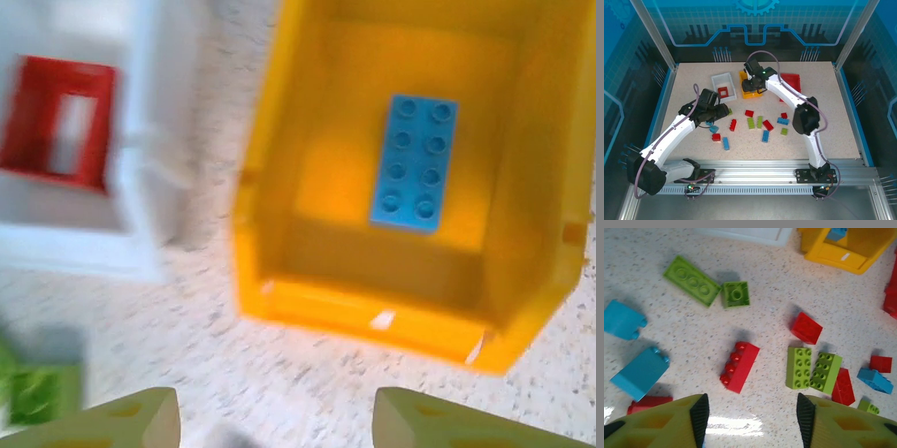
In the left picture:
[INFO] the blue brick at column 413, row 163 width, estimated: 32 millimetres
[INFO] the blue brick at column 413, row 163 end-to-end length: 66 millimetres
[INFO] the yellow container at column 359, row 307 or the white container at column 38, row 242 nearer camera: the yellow container
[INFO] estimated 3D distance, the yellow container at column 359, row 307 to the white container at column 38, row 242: 155 millimetres
